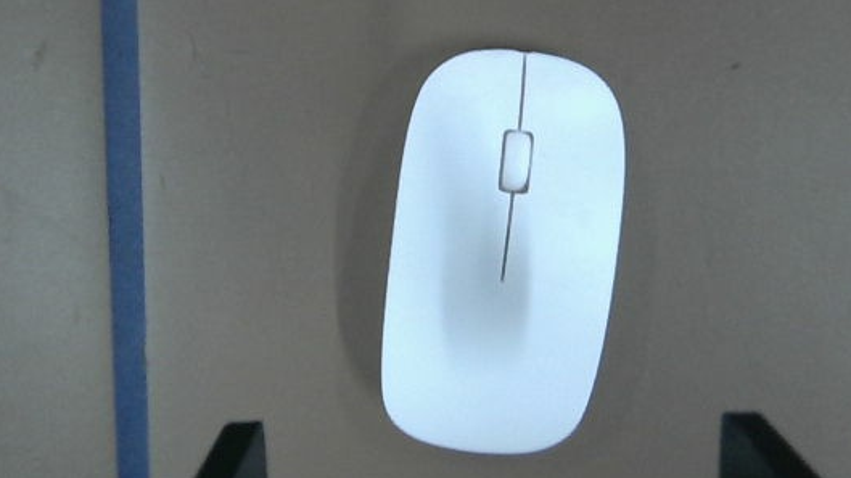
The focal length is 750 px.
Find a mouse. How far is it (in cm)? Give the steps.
Location: (513, 160)
Edges: (481, 453), (526, 52)
Apparent span = sqrt((526 - 481)^2 + (453 - 52)^2) = 404 px
True span: about 11.0 cm
Depth = focal length * true span / apparent span = 750 * 11.0 / 404 = 20.4 cm
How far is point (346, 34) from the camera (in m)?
0.203
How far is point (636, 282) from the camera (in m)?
0.214
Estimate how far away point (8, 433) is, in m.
0.228
